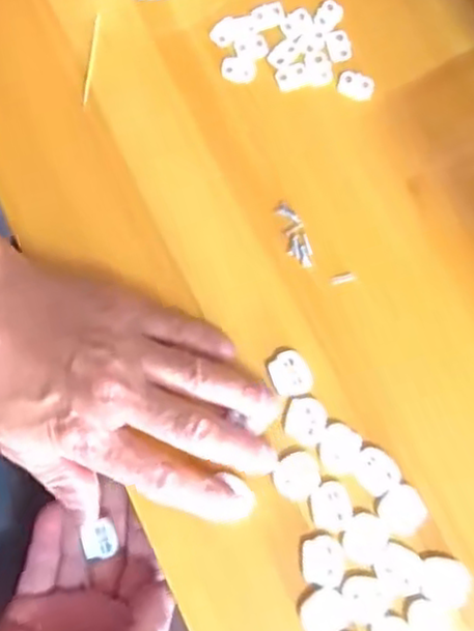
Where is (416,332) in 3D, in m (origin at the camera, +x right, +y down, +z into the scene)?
(0.097, 0.006, 0.411)

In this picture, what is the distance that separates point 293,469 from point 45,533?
0.136m

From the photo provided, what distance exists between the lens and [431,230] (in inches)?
15.98

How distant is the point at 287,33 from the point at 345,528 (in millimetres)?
268

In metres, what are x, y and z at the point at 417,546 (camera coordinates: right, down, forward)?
(0.087, 0.110, 0.392)

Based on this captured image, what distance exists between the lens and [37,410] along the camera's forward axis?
32.9cm

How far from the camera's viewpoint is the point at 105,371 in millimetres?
334

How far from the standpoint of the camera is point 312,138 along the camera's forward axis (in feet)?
1.310

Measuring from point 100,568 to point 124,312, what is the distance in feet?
0.499

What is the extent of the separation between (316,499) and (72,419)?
135mm

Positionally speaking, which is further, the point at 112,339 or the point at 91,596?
the point at 91,596

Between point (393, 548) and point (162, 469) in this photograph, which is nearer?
point (162, 469)

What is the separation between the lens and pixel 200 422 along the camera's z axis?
34.9 centimetres

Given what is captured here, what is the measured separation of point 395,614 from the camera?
0.389 meters

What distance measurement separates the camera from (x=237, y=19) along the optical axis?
39.1cm

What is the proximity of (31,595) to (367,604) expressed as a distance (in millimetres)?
172

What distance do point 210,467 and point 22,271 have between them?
5.24 inches

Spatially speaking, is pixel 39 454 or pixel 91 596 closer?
pixel 39 454

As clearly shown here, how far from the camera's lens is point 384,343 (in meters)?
0.414

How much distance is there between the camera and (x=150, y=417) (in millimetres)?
342

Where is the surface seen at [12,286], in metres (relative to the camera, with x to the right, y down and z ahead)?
(-0.109, -0.014, 0.336)
